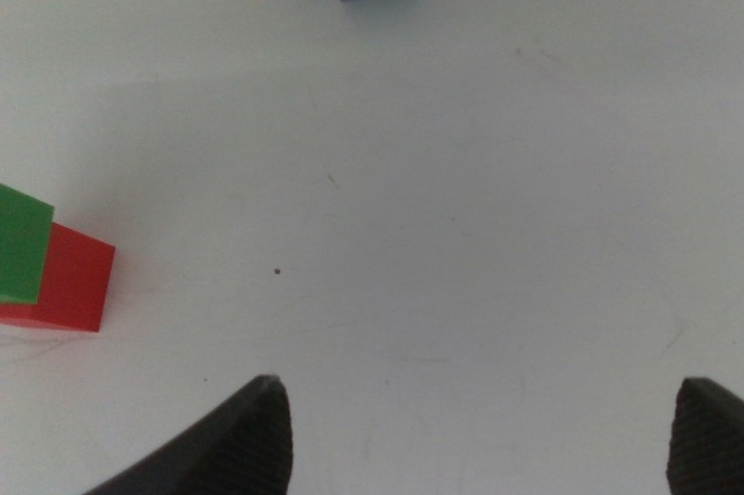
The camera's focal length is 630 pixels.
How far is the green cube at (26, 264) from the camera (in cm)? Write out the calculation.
Physical size ≈ 5.1 cm
Edge pixels: (26, 196), (26, 302)
Size in the image = 302 - 196 = 106 px
Distance from the camera = focal length × physical size / size in the image = 630 × 5.1 / 106 = 30.3 cm
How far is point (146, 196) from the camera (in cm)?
37.9
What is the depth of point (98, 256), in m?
0.356
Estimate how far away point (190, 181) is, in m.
0.378
